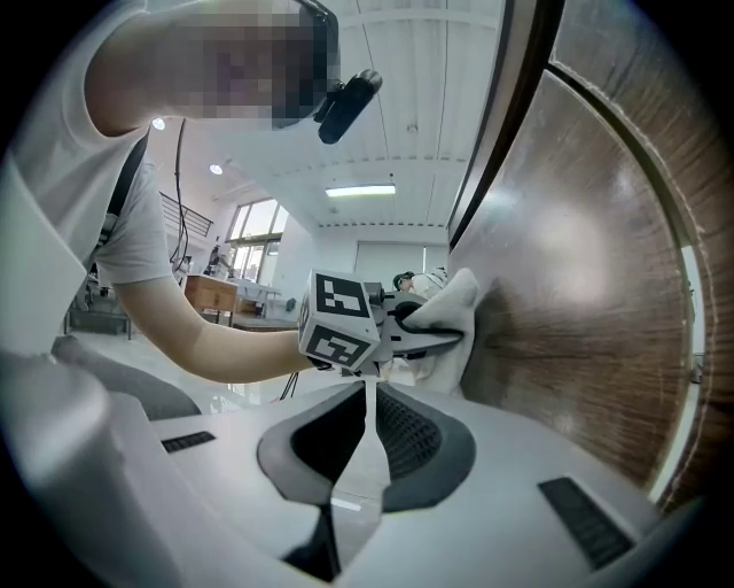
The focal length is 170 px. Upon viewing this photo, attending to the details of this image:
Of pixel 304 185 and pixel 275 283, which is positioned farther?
pixel 275 283

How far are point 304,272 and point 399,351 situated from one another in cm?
517.6

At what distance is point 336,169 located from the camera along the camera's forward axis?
2762 mm

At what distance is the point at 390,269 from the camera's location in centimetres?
472.9

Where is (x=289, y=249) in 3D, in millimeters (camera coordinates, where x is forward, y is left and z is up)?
(5128, 2496, 1441)

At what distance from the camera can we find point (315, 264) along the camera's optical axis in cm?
491.8

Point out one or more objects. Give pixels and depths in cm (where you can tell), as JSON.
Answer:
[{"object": "cloth", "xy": [453, 309], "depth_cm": 18.7}, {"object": "door", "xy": [574, 276]}]

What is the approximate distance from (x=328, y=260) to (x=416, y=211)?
2722 millimetres

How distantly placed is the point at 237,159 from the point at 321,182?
1.69 m

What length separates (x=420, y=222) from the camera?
4.31 m

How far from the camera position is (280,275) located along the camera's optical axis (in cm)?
504.3

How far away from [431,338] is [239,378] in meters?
0.29

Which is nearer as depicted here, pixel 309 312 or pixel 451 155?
pixel 309 312

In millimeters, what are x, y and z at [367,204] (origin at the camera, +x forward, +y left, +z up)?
(3810, 15, 2126)

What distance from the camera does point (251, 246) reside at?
19.960ft

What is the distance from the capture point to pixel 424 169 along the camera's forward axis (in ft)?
8.31

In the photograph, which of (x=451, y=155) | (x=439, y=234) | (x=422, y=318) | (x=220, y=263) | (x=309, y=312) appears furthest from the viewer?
(x=439, y=234)

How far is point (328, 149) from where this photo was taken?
7.655ft
